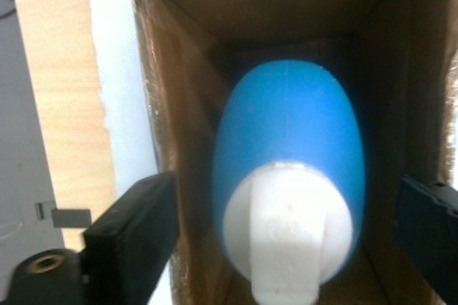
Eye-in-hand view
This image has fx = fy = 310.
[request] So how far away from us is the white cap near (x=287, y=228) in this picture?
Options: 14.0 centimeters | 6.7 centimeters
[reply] 6.7 centimeters
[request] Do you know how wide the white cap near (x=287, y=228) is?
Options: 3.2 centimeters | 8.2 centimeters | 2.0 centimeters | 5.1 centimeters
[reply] 3.2 centimeters
